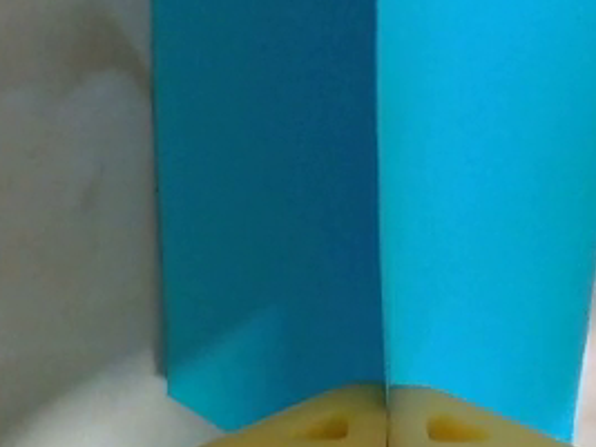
The depth of the surface at (311, 81) is 8.2 cm.
The photo places the surface at (164, 79) at a depth of 9.2 cm.
Looking through the camera, the surface at (65, 269) is about 9.5 cm away.
Straight-line distance, the surface at (222, 296) to the surface at (311, 81): 2.7 cm.
